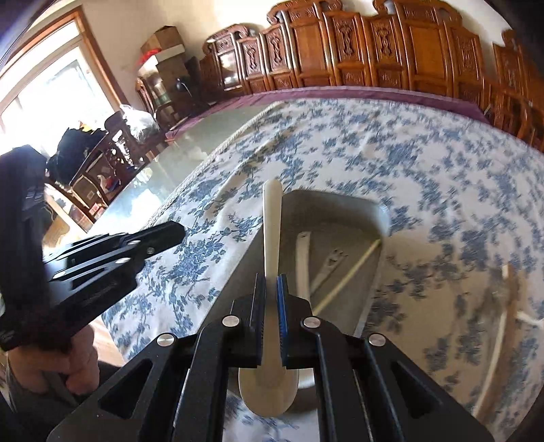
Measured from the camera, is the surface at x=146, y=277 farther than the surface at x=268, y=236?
yes

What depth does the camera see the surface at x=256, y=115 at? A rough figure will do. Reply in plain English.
Depth: 61 centimetres.

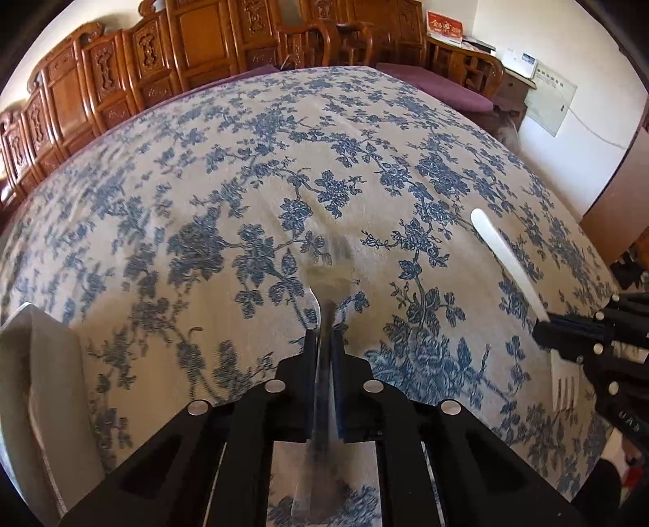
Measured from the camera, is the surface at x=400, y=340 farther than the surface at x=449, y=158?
no

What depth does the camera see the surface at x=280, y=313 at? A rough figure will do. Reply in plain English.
Depth: 14 centimetres.

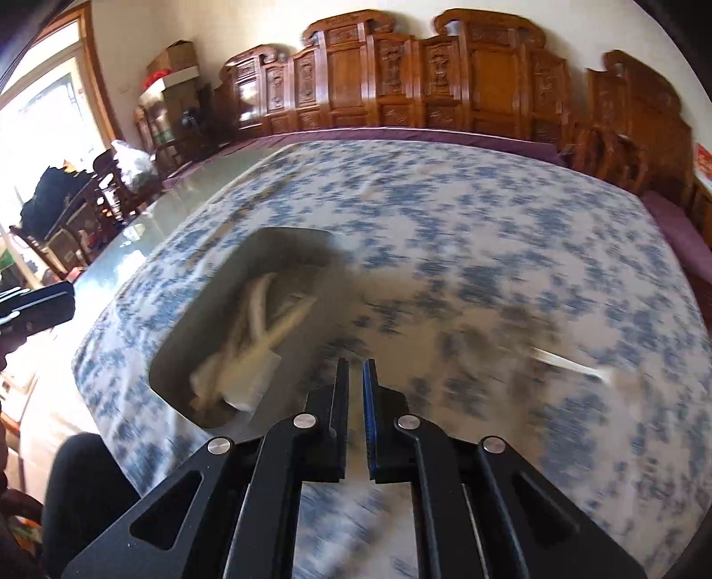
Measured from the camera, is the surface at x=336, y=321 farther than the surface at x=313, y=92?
no

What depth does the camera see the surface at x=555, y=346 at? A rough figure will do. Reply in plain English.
Depth: 20 centimetres.

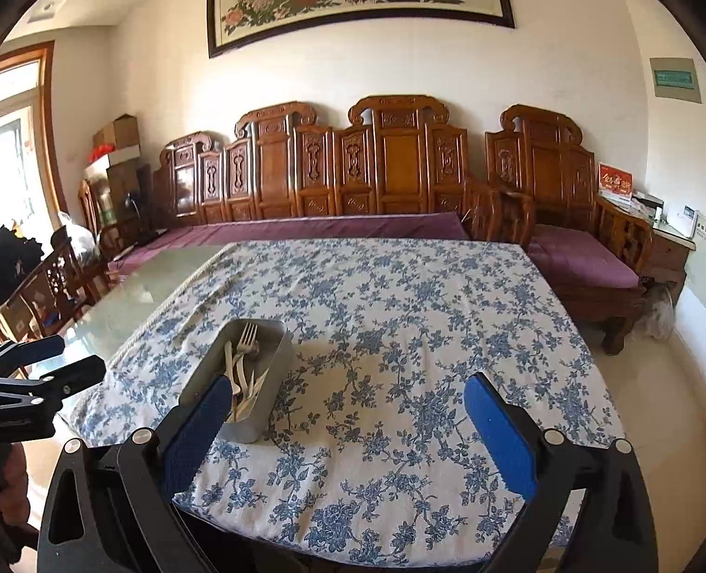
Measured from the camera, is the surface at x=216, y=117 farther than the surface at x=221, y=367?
yes

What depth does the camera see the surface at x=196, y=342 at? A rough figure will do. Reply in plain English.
Depth: 51 centimetres.

